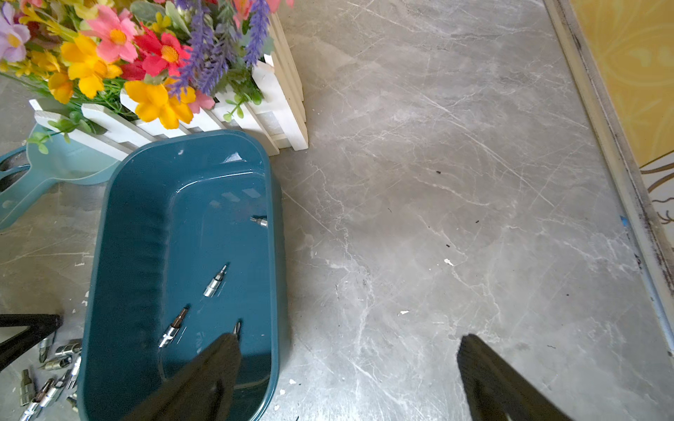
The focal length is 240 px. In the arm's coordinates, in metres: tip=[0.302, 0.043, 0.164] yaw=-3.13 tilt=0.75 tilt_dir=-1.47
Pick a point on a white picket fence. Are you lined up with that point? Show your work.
White picket fence: pixel (272, 121)
Spot straight below the gripper: (358, 308)
Gap right in the image ≈ -0.086 m
Gap up in the image ≈ 0.175 m
Image right, in the arm's axes = (cos(yaw), sin(yaw)) = (cos(-3.13), sin(-3.13)) = (-1.000, -0.012)
Image up, in the arm's axes = (-sin(yaw), cos(yaw)) = (0.012, -1.000)
Move = gap right × image right + gap up × image up = -0.086 × (-1.000, -0.012) + 0.175 × (0.012, -1.000) = (0.088, -0.174) m
Target = tip + move = (0.302, 0.043) + (0.088, -0.174) = (0.390, -0.131) m
Distance to move = √(0.088² + (-0.174)²) = 0.195 m
Lined up (within 0.02 m)? 0.195 ≥ 0.02, so no
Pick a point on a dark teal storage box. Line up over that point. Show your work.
Dark teal storage box: pixel (188, 189)
Spot straight below the gripper: (358, 308)
Gap right in the image ≈ -0.208 m
Gap up in the image ≈ 0.126 m
Image right, in the arm's axes = (cos(yaw), sin(yaw)) = (cos(-3.13), sin(-3.13)) = (-1.000, -0.012)
Image up, in the arm's axes = (-sin(yaw), cos(yaw)) = (0.012, -1.000)
Move = gap right × image right + gap up × image up = -0.208 × (-1.000, -0.012) + 0.126 × (0.012, -1.000) = (0.210, -0.124) m
Target = tip + move = (0.302, 0.043) + (0.210, -0.124) = (0.512, -0.081) m
Distance to move = √(0.210² + (-0.124)²) = 0.244 m
Lined up to begin with (within 0.02 m)? 0.244 ≥ 0.02, so no
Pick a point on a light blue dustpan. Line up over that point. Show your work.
Light blue dustpan: pixel (76, 164)
Spot straight below the gripper: (358, 308)
Gap right in the image ≈ -0.374 m
Gap up in the image ≈ 0.164 m
Image right, in the arm's axes = (cos(yaw), sin(yaw)) = (cos(-3.13), sin(-3.13)) = (-1.000, -0.012)
Image up, in the arm's axes = (-sin(yaw), cos(yaw)) = (0.012, -1.000)
Move = gap right × image right + gap up × image up = -0.374 × (-1.000, -0.012) + 0.164 × (0.012, -1.000) = (0.376, -0.160) m
Target = tip + move = (0.302, 0.043) + (0.376, -0.160) = (0.678, -0.117) m
Distance to move = √(0.376² + (-0.160)²) = 0.409 m
Lined up to begin with (within 0.02 m)? 0.409 ≥ 0.02, so no
